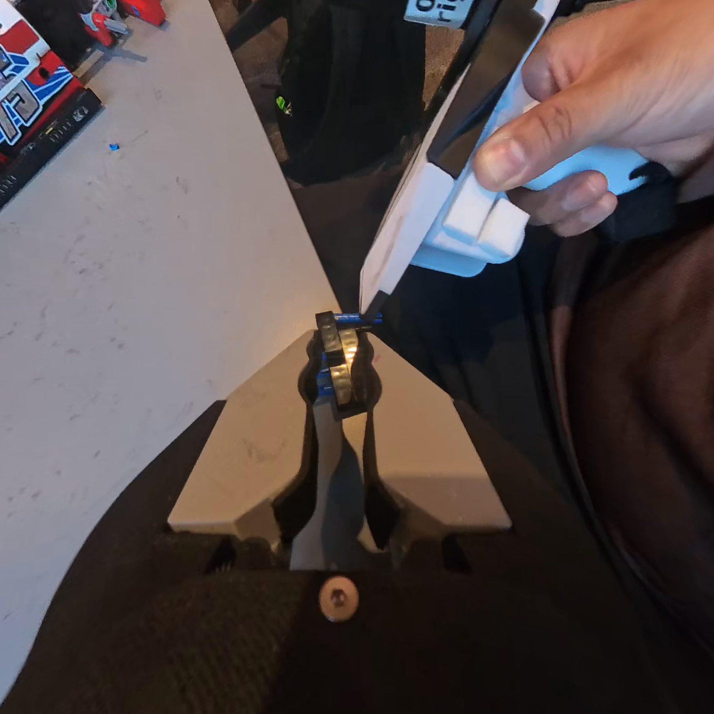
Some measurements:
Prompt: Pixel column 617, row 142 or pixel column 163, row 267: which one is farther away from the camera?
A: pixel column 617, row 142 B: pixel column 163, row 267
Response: B

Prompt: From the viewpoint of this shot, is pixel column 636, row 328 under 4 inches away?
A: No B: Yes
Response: A

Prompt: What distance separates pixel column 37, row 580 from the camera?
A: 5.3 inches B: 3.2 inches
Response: A

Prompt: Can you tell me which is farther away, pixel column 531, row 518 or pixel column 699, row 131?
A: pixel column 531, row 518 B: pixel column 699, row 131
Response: B

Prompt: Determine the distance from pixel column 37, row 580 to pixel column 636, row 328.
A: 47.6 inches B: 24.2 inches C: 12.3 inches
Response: C

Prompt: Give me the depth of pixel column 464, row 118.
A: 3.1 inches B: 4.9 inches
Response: B

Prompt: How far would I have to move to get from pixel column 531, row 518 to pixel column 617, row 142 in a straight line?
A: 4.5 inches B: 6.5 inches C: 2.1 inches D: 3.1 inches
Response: B

